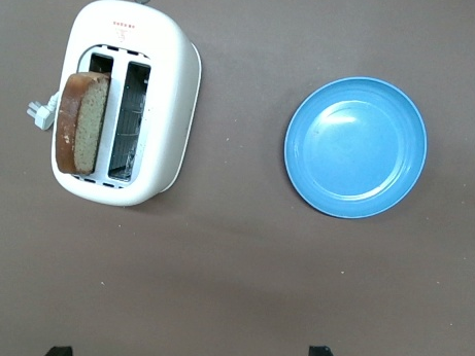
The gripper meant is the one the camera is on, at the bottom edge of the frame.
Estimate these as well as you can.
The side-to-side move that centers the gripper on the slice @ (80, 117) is 121 mm left.
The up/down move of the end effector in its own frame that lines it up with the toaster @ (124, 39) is 212 mm up.
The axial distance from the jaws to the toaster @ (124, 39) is 272 mm.
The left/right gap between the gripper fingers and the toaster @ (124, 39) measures 88 mm left.
